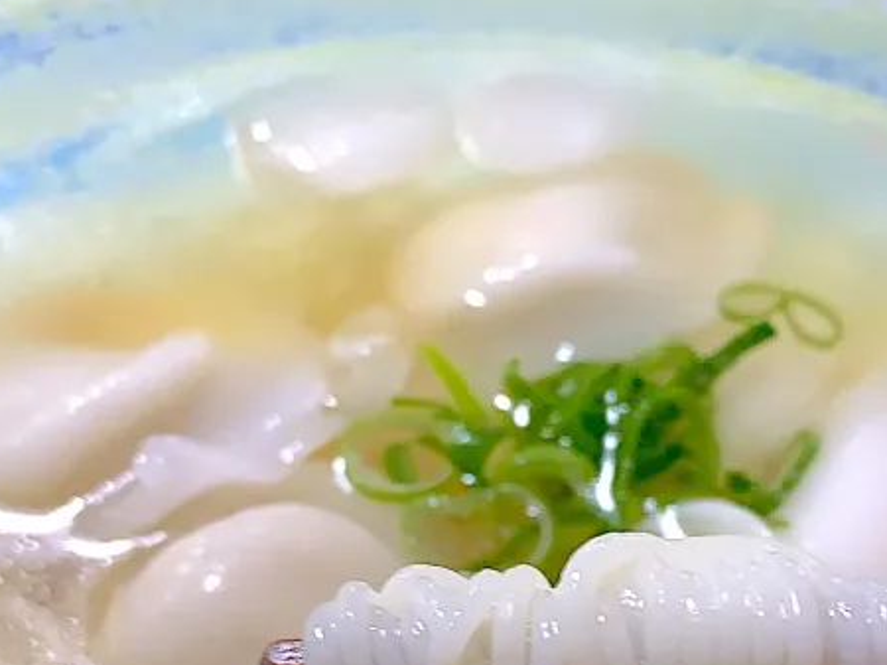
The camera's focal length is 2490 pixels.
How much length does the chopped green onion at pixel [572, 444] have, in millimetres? About 53 millimetres
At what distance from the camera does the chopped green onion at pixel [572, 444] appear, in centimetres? About 26.3 centimetres
